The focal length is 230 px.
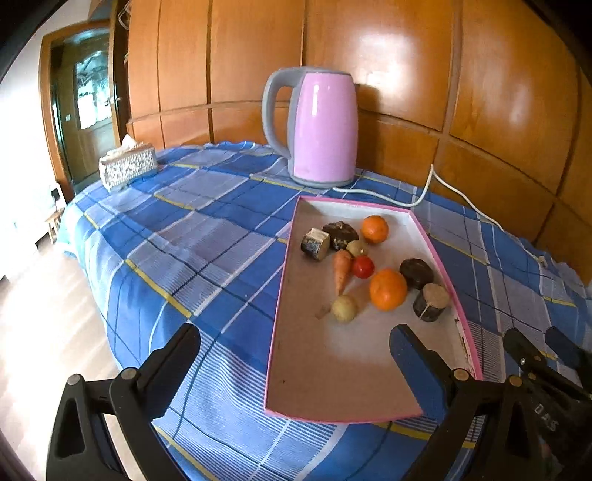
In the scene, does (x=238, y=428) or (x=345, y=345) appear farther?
(x=345, y=345)

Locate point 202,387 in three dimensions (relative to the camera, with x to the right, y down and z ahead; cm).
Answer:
(-8.0, 11.3, 16.4)

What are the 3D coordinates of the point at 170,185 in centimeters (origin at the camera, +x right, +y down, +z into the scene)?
(-29.2, -17.0, 46.2)

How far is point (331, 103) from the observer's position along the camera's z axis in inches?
13.03

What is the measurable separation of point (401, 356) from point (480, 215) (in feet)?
1.675

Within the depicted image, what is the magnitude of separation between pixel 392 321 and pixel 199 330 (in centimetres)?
18.9

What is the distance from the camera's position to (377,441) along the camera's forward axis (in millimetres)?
126

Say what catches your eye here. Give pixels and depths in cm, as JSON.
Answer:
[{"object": "tissue box", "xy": [128, 165], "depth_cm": 45.3}, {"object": "red tomato", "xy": [363, 266], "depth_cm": 23.9}, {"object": "pink-rimmed tray", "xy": [333, 374], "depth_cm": 16.9}, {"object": "pink electric kettle", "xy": [320, 128], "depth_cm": 36.0}, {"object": "pale round fruit", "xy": [344, 308], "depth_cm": 19.6}, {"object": "carrot", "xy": [342, 269], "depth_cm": 24.1}]

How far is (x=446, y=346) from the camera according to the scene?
0.596ft

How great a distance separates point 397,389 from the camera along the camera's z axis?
15.6 centimetres

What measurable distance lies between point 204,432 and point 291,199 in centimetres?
36.5

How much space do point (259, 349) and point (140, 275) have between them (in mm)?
186

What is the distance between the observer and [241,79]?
54.4 cm

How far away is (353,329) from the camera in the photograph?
20.2 centimetres

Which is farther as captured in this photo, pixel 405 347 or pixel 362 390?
pixel 362 390

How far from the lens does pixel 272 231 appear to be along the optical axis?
32.0 cm

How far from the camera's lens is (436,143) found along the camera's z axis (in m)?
0.414

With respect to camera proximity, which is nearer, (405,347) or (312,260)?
(405,347)
